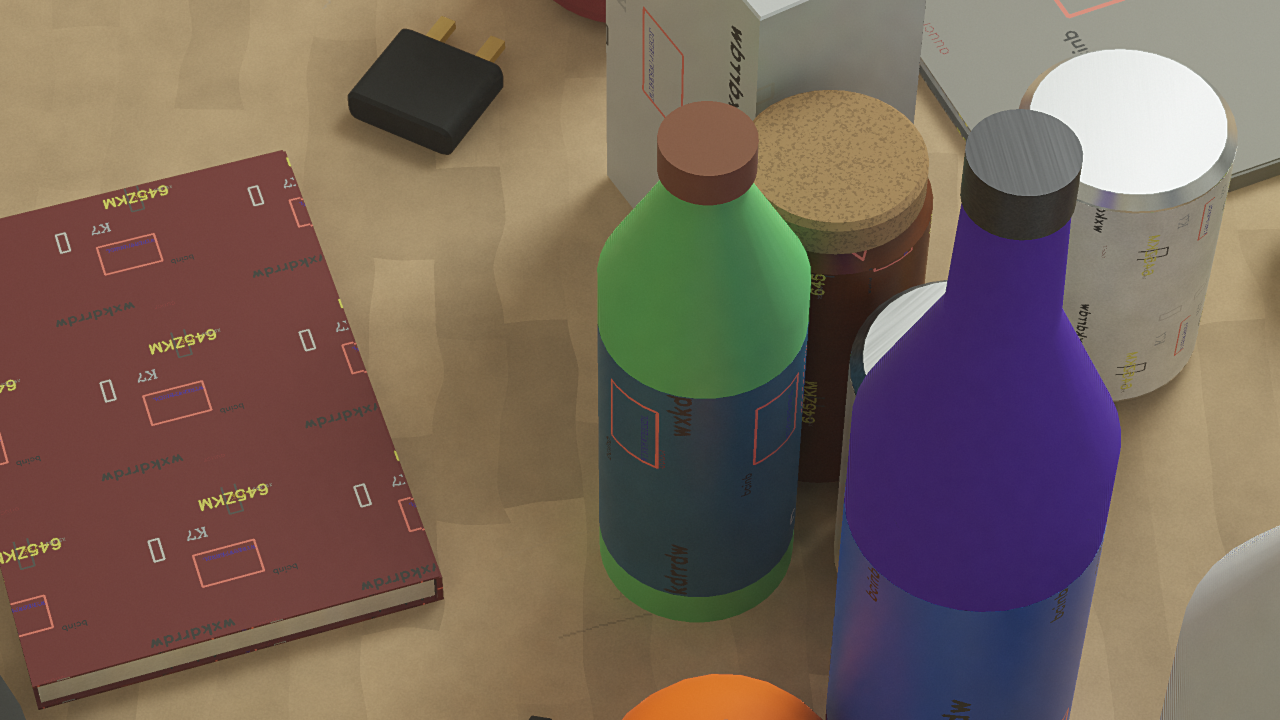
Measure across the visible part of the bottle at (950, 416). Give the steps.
Physical size ≈ 7.5 cm
Edges: (853, 407), (1120, 432)
Apparent size = √((1120 - 853)² + (432 - 407)²) = 268 px
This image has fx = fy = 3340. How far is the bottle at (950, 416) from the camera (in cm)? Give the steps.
Distance = focal length × physical size / apparent size = 3340 × 7.5 / 268 = 93.5 cm
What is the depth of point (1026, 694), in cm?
98.4
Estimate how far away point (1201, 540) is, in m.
1.14
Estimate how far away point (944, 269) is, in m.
1.22
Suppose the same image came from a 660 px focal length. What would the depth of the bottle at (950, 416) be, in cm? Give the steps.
Distance = focal length × physical size / apparent size = 660 × 7.5 / 268 = 18.5 cm
